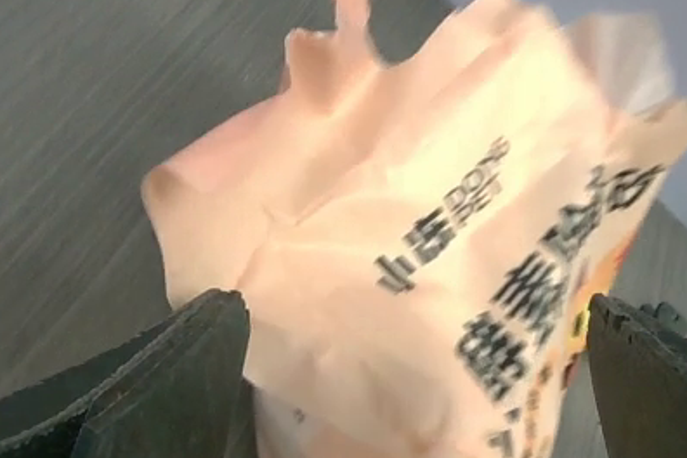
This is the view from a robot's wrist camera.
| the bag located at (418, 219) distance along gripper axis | 5 centimeters |
